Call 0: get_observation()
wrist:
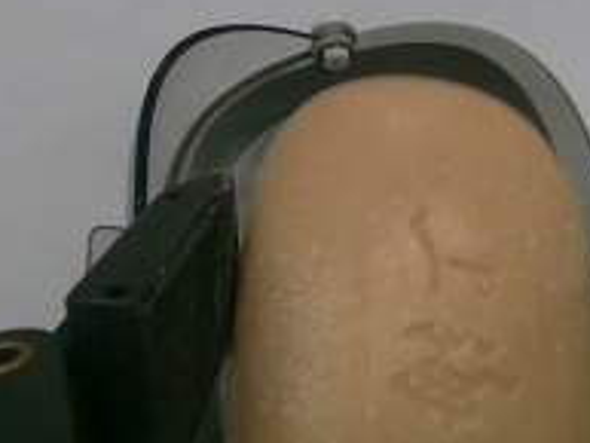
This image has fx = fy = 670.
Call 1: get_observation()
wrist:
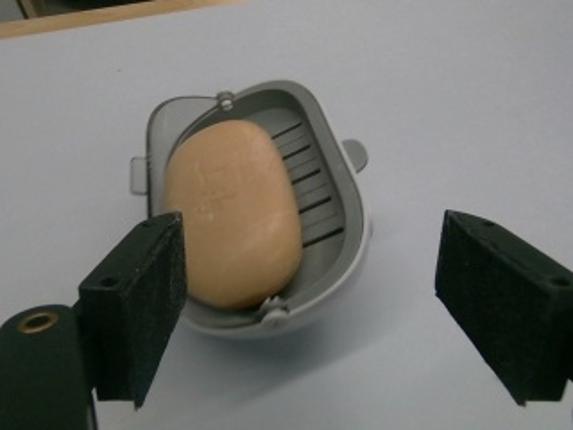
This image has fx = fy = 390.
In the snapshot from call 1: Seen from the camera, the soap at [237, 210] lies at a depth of 15.3 cm.
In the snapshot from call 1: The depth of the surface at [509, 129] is 28.3 cm.
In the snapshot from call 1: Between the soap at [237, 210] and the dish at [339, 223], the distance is 4.4 cm.
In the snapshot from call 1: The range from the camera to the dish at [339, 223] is 16.5 cm.
